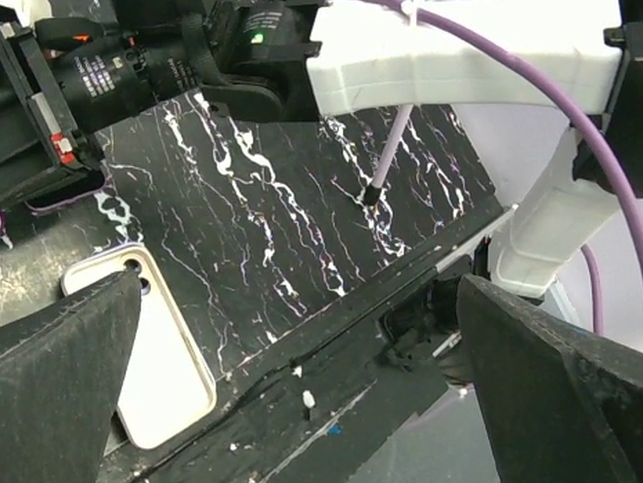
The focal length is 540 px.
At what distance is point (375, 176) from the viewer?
0.640 m

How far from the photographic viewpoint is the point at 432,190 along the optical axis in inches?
29.52

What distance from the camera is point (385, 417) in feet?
1.911

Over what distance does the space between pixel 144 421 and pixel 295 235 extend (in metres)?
0.242

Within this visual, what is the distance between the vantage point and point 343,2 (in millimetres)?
348

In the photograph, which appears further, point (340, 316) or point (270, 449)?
point (340, 316)

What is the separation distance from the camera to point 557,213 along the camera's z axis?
1.385ft

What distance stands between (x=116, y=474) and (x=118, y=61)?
12.02 inches

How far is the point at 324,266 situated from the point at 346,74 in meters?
0.290

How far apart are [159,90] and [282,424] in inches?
12.55

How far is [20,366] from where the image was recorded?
86mm

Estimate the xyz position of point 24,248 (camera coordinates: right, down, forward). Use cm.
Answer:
(-23.4, 0.5, 41.6)

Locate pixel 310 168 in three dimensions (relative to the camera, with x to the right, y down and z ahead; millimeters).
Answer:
(-13, -85, 625)

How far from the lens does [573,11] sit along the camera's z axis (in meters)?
0.303

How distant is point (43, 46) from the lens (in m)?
0.346

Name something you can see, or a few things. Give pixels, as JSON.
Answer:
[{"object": "purple-edged case", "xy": [50, 201]}]

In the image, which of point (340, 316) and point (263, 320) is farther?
point (340, 316)

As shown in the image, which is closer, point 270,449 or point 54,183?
point 54,183
